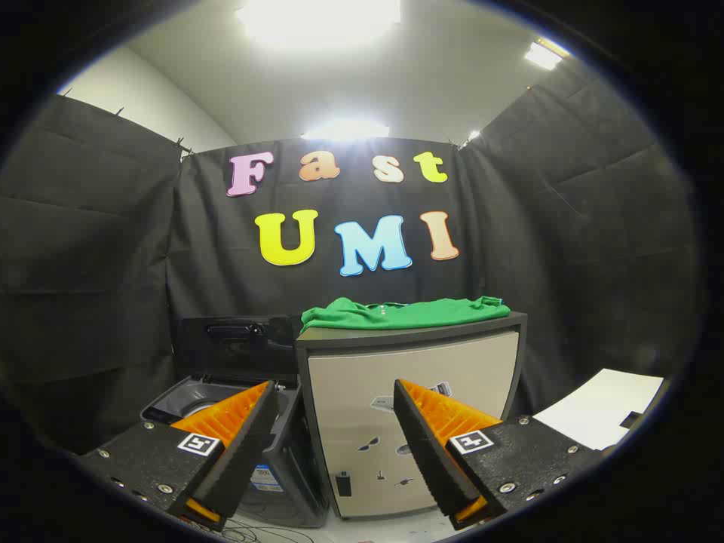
How far away does the point at (268, 378) sit from the point where this was shot, in meters?
Looking through the camera, the point at (268, 378) is about 0.60 m away.
How far away does the point at (415, 188) sit from the point where this was shot, in meters?
Looking through the camera, the point at (415, 188) is about 1.27 m away.
How far away does the point at (408, 233) sit from the point where this was shot, in meters?
Looking through the camera, the point at (408, 233) is about 1.20 m away.
How far away does the point at (426, 221) sit from the point where this was shot, in meters?
Looking through the camera, the point at (426, 221) is about 1.21 m away.
How far away does the point at (501, 267) sit from the point where this was shot, in meters?
Looking through the camera, the point at (501, 267) is about 1.04 m away.
How far away does the point at (222, 361) sit from the point where this was shot, in meters?
Looking through the camera, the point at (222, 361) is about 0.59 m away.
At what distance from the camera does the point at (426, 119) appear, in meters?
The depth at the point at (426, 119) is 2.19 m.
